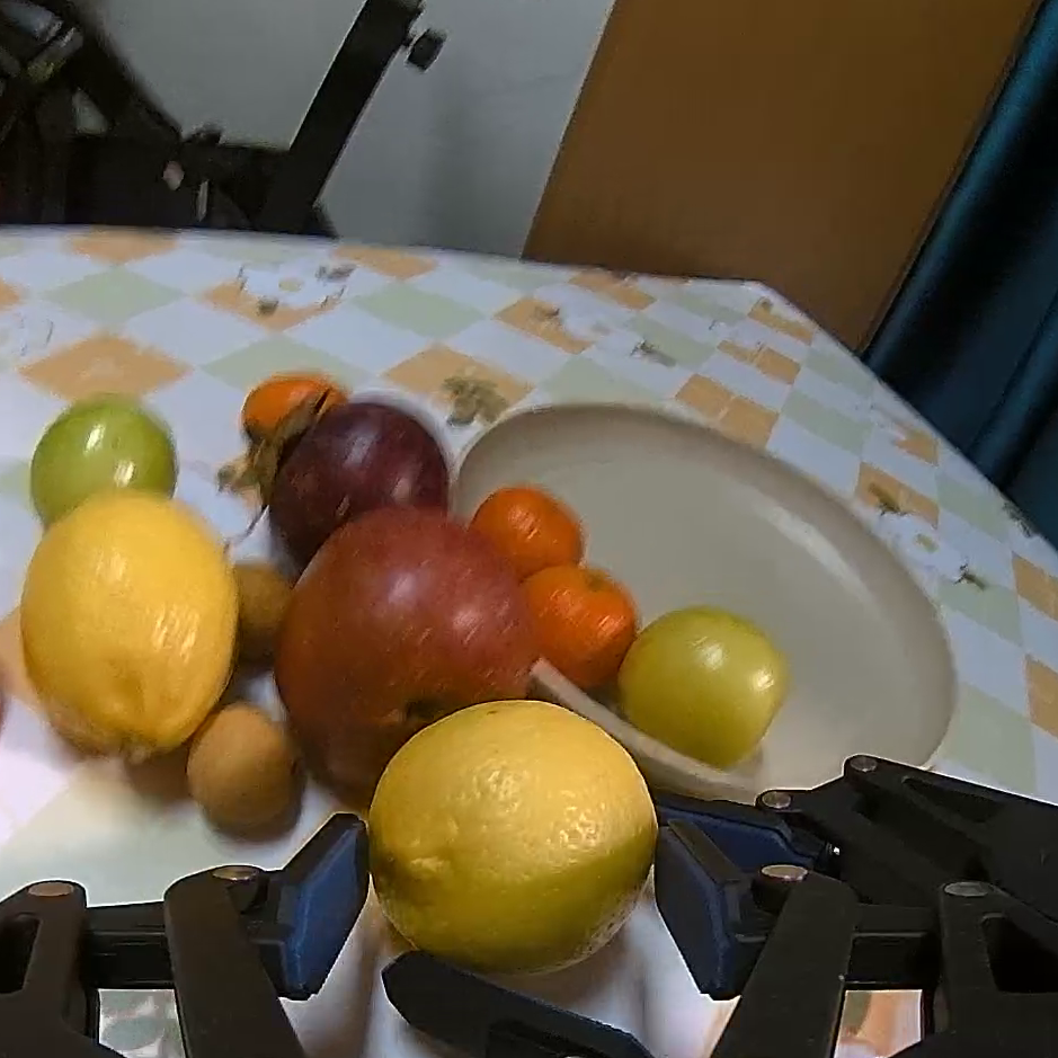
[request] If this photo were rotated 90 degrees counterclockwise, would the red apple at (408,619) be above or below the small yellow fruit at (245,761)?
[reply] above
[request] After a vertical flip of this frame, where would the green fruit at (702,679) appear: left or right?
[reply] right
[request] Filling the blank in 'the small yellow fruit at (245,761) is to the ___ of the red apple', which word makes it true, right or left?
[reply] left
